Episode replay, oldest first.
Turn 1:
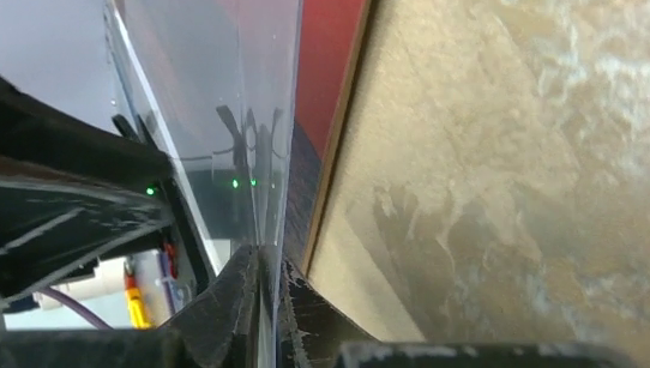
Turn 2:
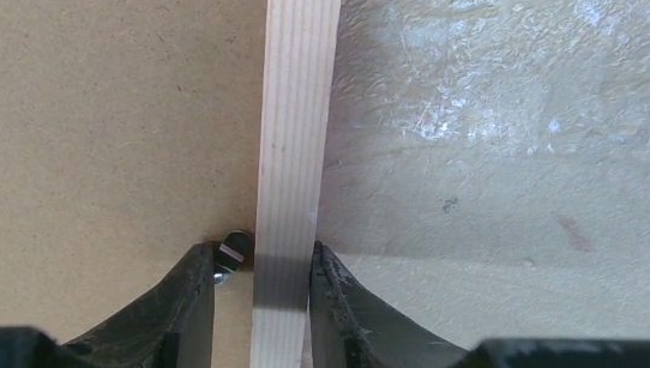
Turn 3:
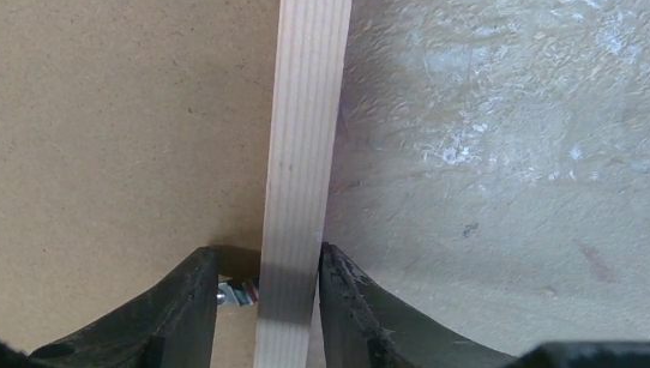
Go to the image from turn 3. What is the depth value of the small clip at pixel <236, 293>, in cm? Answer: about 15.8 cm
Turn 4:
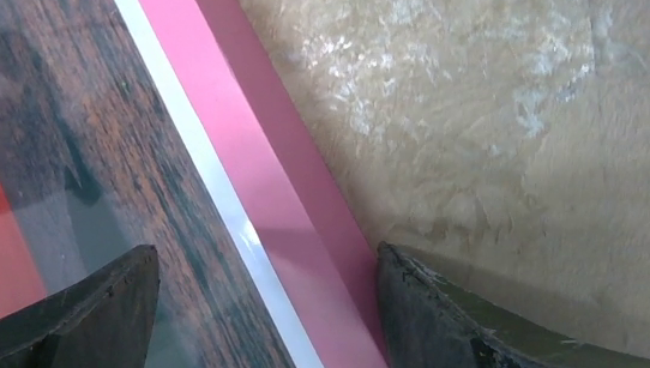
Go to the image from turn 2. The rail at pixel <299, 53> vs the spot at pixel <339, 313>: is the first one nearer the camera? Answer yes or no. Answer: no
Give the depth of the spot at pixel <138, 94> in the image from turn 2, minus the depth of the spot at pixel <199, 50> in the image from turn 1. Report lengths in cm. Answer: -13.1 cm
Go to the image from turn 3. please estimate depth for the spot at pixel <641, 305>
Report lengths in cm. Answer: about 15.8 cm
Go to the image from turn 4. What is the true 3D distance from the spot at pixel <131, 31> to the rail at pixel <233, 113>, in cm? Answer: about 5.7 cm
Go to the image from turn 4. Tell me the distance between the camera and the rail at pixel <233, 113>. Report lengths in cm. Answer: about 14.8 cm
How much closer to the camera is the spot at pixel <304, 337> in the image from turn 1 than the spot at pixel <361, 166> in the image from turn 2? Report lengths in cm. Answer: 6.5 cm
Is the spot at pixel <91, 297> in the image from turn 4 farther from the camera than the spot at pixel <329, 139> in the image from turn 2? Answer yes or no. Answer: no
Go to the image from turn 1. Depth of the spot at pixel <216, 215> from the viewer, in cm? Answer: about 29.4 cm
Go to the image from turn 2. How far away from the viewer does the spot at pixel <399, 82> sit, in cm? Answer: about 13.3 cm
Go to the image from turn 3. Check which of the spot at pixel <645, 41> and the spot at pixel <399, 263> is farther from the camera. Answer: the spot at pixel <399, 263>
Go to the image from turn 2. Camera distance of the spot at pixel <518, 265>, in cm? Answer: about 16.0 cm
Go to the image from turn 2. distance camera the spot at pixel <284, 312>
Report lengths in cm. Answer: about 15.3 cm
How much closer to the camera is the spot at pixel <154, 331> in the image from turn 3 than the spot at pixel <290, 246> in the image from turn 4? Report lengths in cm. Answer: 6.8 cm
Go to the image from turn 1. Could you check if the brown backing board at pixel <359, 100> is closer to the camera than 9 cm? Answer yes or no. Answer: no
